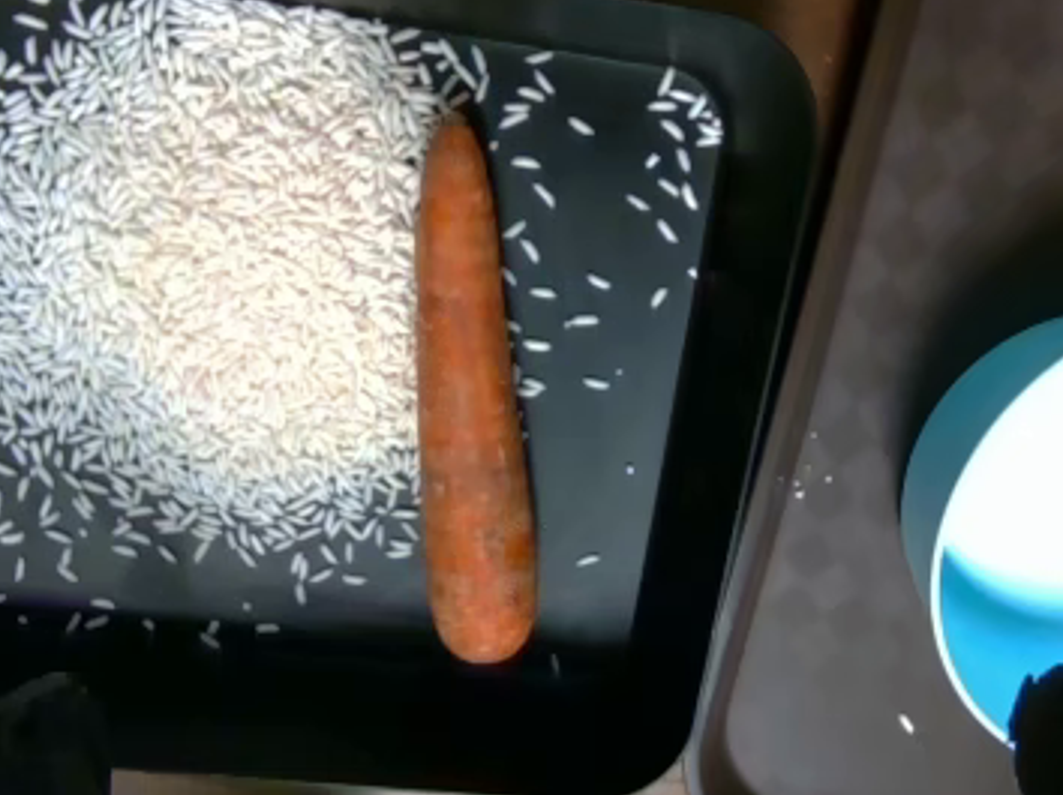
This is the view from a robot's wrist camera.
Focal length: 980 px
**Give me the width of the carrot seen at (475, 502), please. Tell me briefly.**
0.9 inches

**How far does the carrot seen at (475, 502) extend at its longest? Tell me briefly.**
Approximately 5.1 inches.

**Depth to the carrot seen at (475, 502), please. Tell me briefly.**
9.1 inches or so.

